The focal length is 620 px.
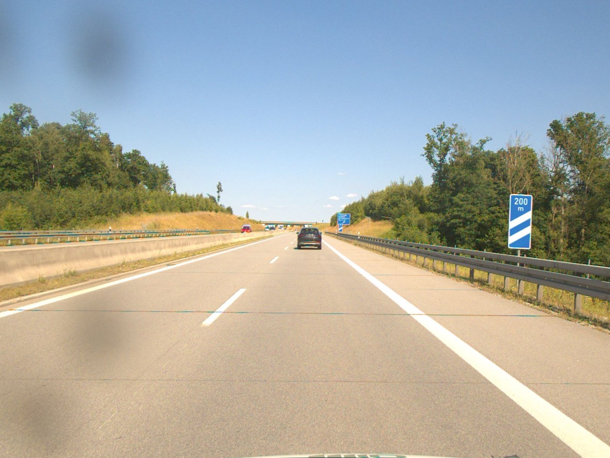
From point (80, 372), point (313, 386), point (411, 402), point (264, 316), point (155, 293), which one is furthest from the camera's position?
point (155, 293)

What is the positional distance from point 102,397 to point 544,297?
11.5 metres

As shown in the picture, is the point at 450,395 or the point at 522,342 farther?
the point at 522,342

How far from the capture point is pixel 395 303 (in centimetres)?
1285

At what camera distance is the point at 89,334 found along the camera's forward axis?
8890 mm

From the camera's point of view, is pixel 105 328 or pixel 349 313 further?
pixel 349 313

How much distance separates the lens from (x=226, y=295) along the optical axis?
1396 cm

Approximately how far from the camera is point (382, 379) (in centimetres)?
633

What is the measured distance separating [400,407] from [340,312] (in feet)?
20.0

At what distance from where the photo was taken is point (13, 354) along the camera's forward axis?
24.9ft

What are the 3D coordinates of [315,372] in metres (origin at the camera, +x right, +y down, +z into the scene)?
(0.11, 1.47, 6.64)

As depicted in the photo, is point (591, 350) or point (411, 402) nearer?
point (411, 402)

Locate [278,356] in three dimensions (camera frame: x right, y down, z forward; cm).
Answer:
(-32, 146, 746)

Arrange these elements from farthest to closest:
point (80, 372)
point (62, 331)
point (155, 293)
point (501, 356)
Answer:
point (155, 293)
point (62, 331)
point (501, 356)
point (80, 372)

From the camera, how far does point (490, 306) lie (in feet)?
40.9

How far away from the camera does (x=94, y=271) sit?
19877 millimetres

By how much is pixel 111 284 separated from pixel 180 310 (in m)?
5.91

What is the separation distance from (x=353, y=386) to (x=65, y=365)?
3269mm

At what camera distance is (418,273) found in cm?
2169

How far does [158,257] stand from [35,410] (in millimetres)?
23598

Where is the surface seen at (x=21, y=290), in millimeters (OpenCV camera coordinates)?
(-6462, 1342, 14294)

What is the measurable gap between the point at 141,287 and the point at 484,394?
11523 mm

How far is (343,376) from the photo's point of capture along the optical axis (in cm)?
650
